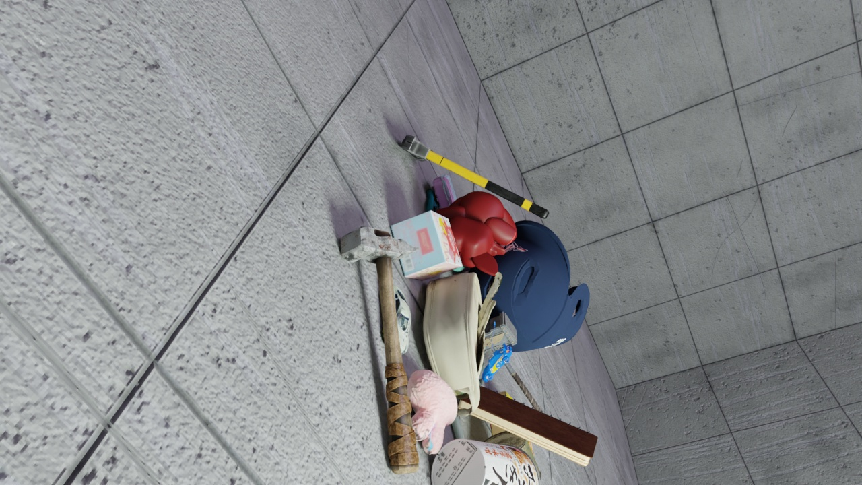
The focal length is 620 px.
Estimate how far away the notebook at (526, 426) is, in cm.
105.5
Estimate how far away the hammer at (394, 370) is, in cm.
80.0
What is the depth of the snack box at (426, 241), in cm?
104.7
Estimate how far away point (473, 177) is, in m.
1.194
